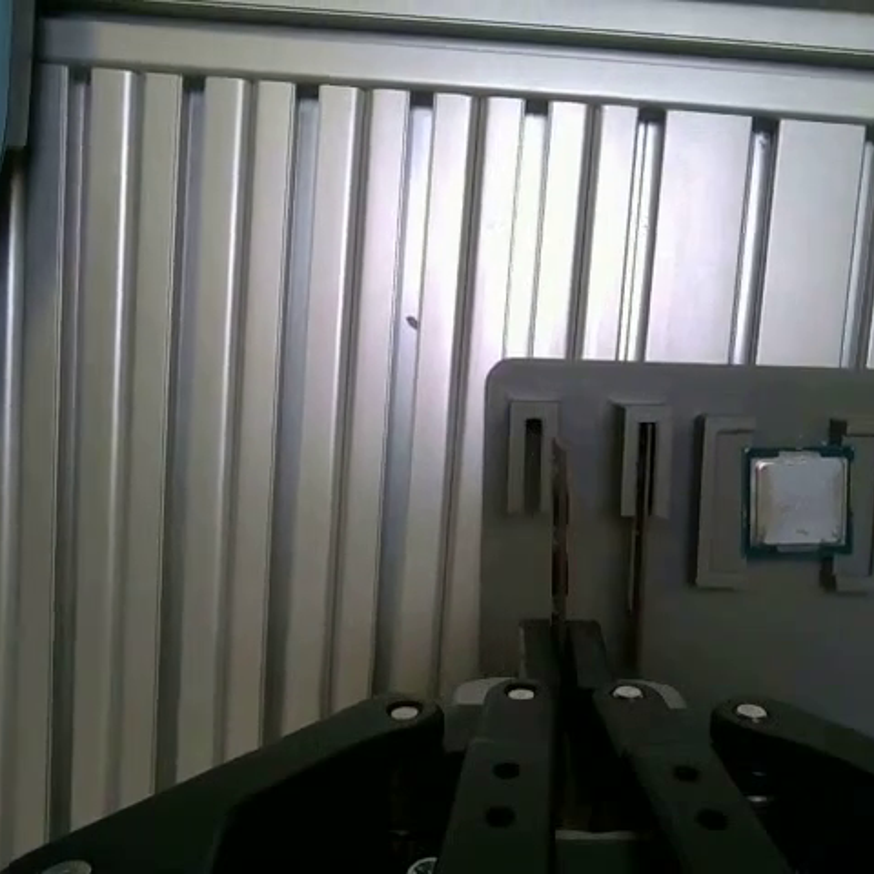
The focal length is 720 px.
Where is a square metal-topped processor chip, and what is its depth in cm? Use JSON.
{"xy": [800, 501], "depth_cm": 23.8}
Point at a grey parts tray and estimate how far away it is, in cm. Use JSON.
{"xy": [723, 638], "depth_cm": 25.5}
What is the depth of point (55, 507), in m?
0.260
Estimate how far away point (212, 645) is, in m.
0.265
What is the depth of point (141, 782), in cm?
26.9
